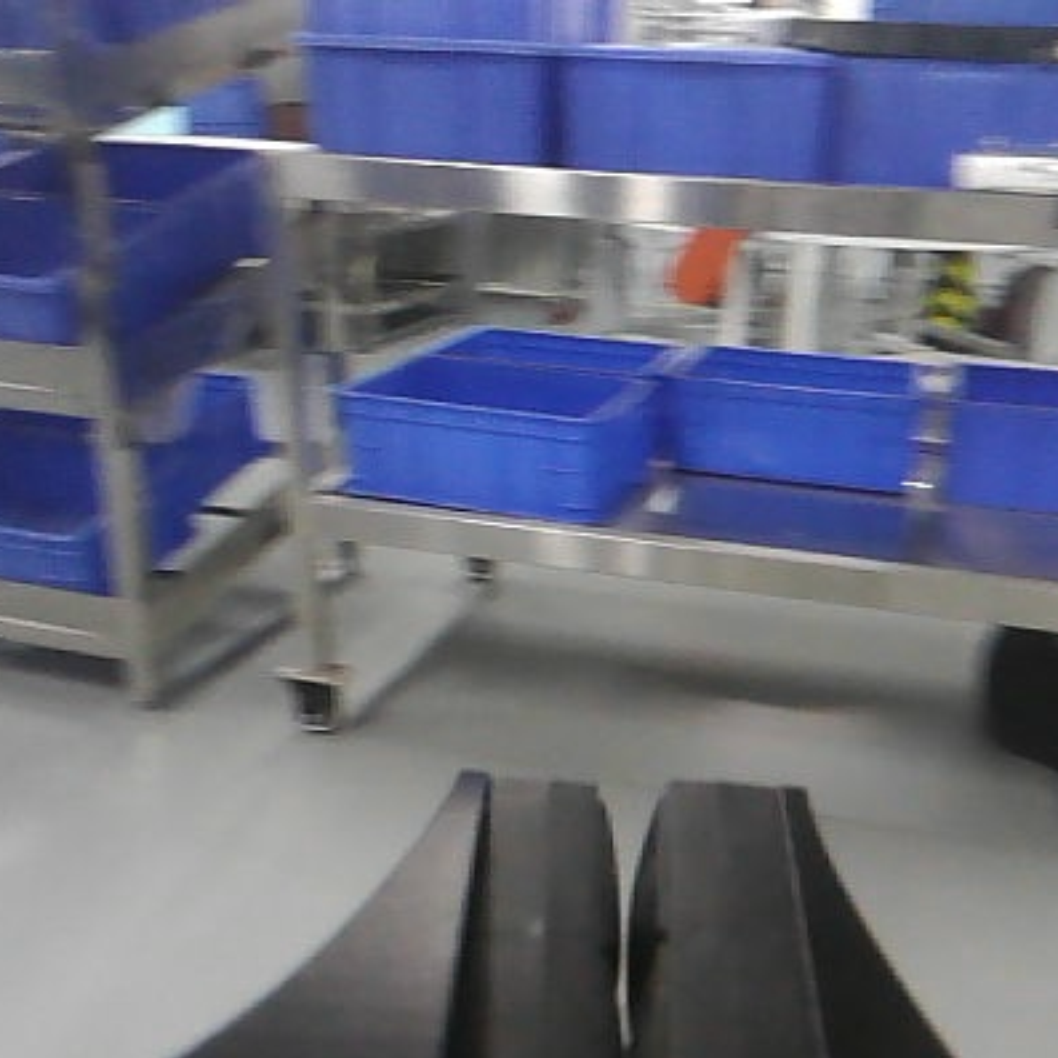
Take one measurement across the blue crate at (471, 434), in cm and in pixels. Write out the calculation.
Physical span: about 47.4 cm
Endpoints: (342, 418), (648, 456)
Span in the image = sqrt((648 - 342)^2 + (456 - 418)^2) = 308 px
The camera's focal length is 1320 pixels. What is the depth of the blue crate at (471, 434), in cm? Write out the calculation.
Distance = focal length * physical span / span in the image = 1320 * 47.4 / 308 = 203.1 cm
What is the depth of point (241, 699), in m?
2.166
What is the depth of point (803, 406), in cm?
207.6
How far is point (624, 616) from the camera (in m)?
2.512
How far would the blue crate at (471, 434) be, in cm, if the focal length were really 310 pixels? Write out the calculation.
Distance = focal length * physical span / span in the image = 310 * 47.4 / 308 = 47.7 cm
